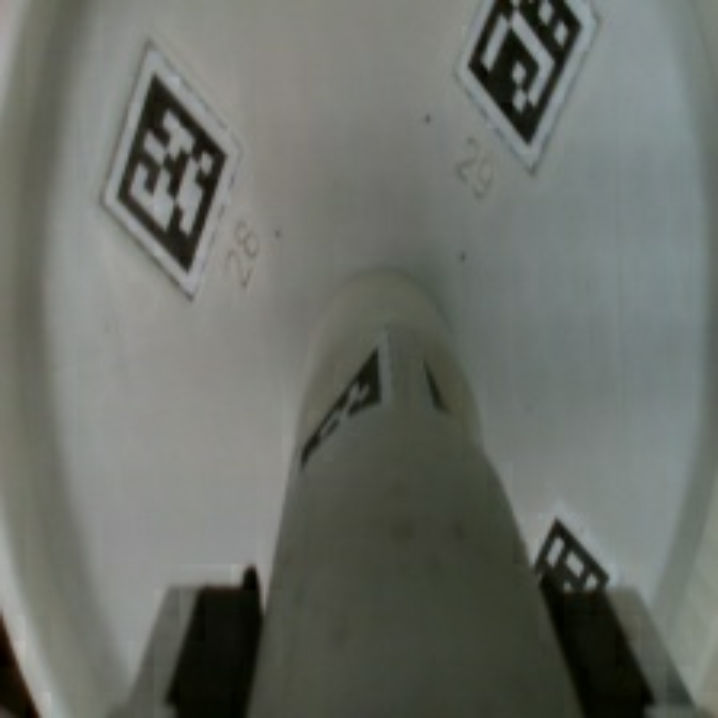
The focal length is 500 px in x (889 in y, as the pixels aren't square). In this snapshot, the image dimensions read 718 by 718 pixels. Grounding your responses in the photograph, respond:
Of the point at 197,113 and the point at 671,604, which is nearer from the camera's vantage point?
the point at 197,113

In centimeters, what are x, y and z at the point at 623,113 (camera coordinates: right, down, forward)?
(6.5, -3.4, 12.7)

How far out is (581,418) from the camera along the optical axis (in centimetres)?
14.0

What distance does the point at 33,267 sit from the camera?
12.8 centimetres

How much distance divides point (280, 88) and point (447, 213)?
0.148 feet

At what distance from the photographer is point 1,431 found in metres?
0.127

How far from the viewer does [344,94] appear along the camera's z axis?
0.124 meters

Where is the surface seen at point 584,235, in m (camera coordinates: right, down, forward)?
(0.057, -0.017, 0.132)

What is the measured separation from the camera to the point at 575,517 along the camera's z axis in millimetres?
145

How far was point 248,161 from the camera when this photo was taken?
0.126 meters

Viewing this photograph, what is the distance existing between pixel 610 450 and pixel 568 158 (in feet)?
0.158

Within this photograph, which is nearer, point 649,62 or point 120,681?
point 649,62

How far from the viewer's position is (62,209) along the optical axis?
0.127 m

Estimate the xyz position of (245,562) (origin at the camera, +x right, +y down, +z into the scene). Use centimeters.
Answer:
(-3.4, 3.4, 14.4)

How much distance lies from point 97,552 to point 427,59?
116mm

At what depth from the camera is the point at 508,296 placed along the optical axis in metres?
0.134

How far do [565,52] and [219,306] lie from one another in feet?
0.308

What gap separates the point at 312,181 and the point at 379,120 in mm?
19

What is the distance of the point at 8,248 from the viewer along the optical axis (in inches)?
4.89

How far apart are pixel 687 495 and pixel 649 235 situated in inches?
1.76
